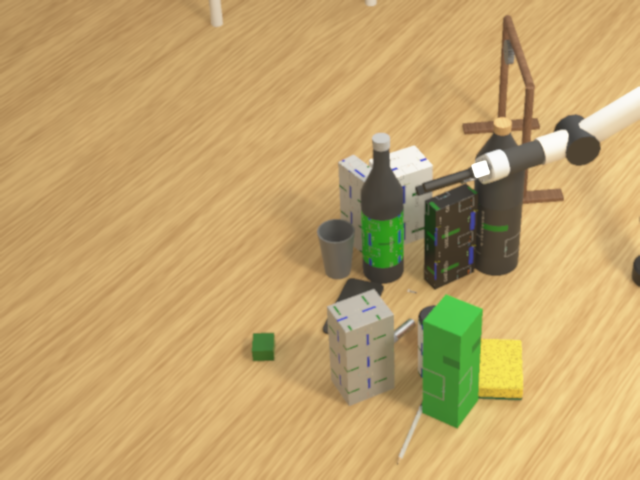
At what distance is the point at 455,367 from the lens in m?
1.926

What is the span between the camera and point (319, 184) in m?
2.520

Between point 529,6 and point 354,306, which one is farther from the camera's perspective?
point 529,6

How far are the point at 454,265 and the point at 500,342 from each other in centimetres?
19.9

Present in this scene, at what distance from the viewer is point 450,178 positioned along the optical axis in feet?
6.590

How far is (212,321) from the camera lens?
223.0cm

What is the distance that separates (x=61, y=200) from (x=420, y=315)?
867mm

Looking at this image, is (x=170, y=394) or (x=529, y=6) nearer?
(x=170, y=394)

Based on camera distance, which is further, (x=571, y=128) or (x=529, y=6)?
(x=529, y=6)

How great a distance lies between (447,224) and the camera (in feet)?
7.154

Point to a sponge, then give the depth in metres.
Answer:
(501, 370), 2.066 metres

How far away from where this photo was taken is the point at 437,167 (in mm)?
2545

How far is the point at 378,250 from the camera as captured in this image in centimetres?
223.3

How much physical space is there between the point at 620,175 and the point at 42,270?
45.21 inches

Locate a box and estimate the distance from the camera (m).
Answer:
[361, 347], 1.988 m

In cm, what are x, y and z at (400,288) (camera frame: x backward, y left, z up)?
(-227.4, -14.7, -8.8)

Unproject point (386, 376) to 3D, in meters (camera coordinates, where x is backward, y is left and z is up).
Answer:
(-2.059, -0.110, -0.225)

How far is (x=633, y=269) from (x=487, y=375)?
381 mm

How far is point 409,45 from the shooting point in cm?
290.5
